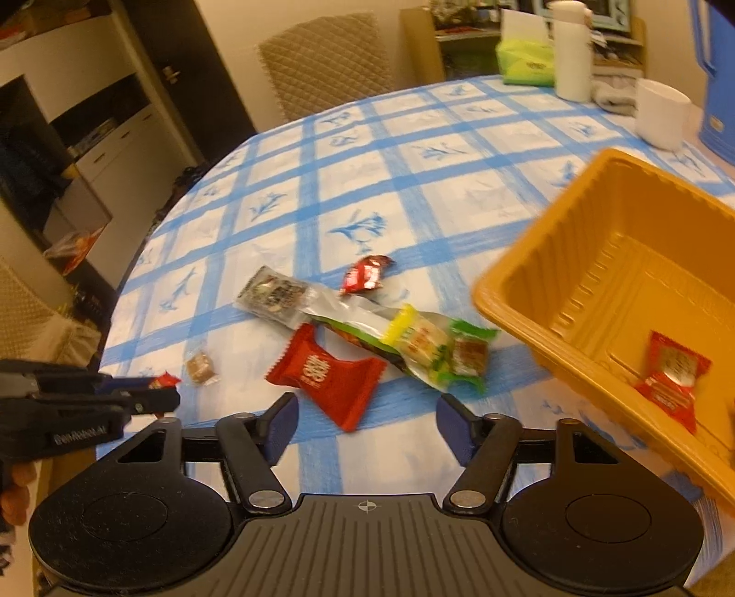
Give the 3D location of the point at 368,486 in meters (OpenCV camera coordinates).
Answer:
(0.001, 0.096, 0.180)

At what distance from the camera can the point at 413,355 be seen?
0.197m

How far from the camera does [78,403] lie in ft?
0.427

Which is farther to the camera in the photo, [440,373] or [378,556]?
[440,373]

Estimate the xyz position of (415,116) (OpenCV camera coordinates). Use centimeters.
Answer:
(7.6, -31.7, 47.3)

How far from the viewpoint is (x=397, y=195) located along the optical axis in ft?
1.110

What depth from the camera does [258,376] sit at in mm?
248

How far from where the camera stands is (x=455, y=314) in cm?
23.4

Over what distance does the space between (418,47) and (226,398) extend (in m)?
1.300

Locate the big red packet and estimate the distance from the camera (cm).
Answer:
[329,374], 20.4 cm

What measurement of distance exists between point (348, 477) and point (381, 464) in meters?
0.021

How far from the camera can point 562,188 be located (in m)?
0.287

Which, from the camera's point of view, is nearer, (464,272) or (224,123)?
(464,272)

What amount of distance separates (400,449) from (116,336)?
366 millimetres

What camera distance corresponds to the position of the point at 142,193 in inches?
80.84

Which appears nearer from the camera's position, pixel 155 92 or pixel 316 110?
pixel 316 110

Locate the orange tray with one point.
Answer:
(611, 257)

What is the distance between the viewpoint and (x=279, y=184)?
1.412 feet

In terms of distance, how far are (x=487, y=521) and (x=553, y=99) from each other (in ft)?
2.045
